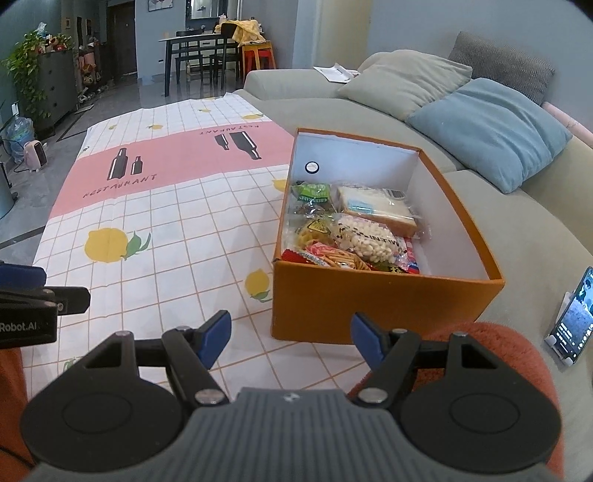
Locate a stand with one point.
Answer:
(567, 361)

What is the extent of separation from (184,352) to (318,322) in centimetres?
18.1

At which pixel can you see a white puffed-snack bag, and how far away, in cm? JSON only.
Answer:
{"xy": [365, 241], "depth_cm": 29.1}

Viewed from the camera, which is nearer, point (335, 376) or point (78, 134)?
point (335, 376)

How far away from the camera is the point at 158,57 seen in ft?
10.989

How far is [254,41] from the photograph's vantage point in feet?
7.448

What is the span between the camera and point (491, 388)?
50mm

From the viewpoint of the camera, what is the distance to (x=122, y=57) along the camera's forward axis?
3473 millimetres

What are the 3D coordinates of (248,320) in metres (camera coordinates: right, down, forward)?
(-0.046, 0.073, 0.285)

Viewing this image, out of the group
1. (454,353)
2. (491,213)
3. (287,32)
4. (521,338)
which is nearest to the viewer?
(454,353)

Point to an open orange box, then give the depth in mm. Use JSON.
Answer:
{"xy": [374, 304], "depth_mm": 220}

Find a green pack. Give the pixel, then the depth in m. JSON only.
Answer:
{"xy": [311, 193], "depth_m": 0.384}

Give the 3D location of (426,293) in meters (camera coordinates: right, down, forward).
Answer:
(0.110, 0.036, 0.209)

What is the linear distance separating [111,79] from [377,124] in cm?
542.5

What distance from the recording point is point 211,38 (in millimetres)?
2378

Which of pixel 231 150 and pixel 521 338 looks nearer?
pixel 521 338

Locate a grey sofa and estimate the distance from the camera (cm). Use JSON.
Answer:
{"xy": [526, 237], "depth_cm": 41.8}

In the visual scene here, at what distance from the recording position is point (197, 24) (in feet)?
10.699

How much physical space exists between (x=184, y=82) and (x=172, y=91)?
0.634 meters

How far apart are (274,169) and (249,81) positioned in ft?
2.886

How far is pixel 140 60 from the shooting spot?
3.267 metres

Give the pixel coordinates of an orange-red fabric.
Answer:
(493,345)

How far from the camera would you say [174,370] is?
66 millimetres
